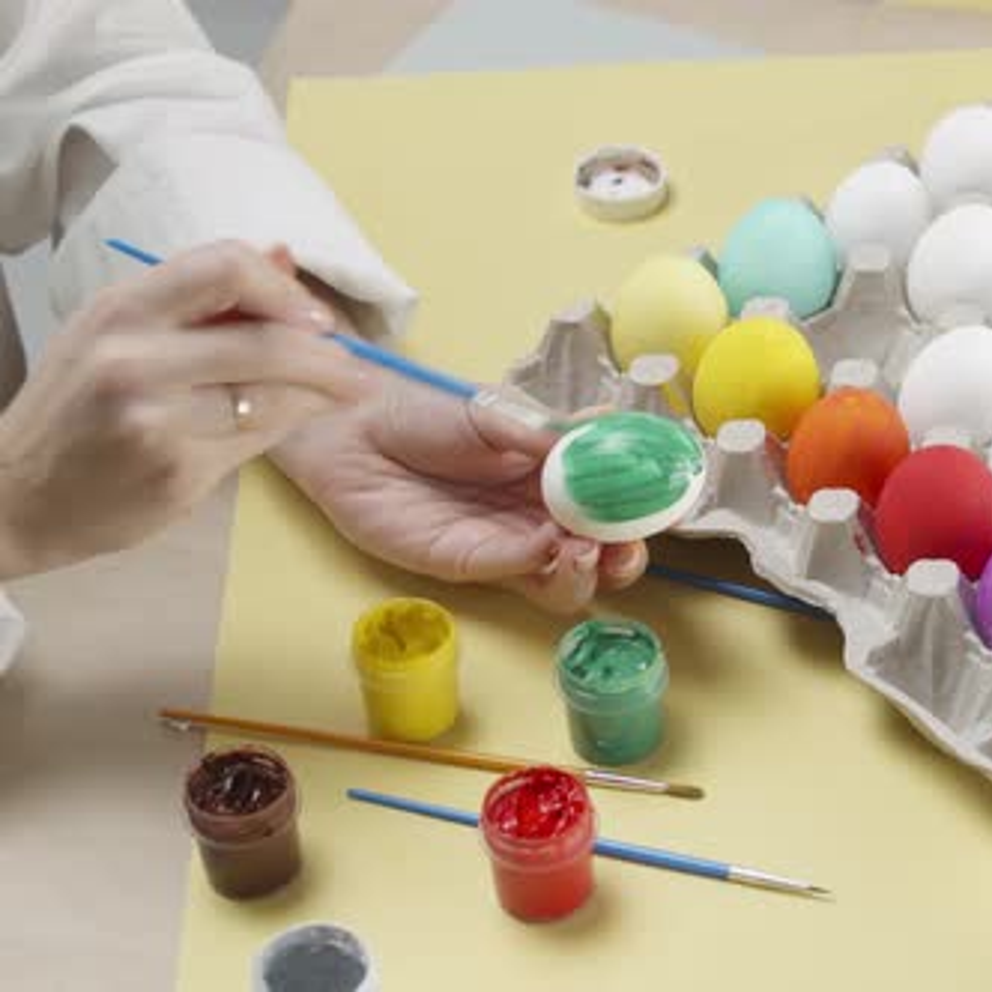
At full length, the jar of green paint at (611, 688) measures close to 49 millimetres.
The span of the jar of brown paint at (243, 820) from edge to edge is 35 millimetres.
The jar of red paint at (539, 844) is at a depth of 1091 millimetres.
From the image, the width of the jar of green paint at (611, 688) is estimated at 35 millimetres.
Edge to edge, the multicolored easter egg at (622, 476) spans 44 millimetres.
